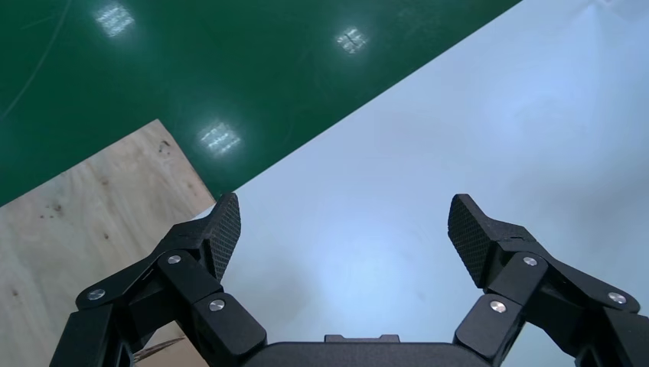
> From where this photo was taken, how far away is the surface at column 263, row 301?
I'd say 47 centimetres.
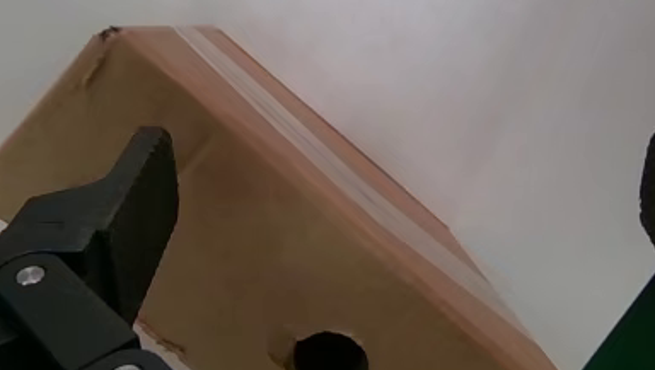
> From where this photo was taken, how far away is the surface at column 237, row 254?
I'd say 18 centimetres.
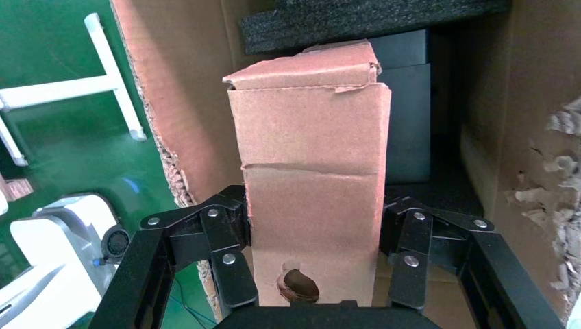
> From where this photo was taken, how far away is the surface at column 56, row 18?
I'd say 117 centimetres.
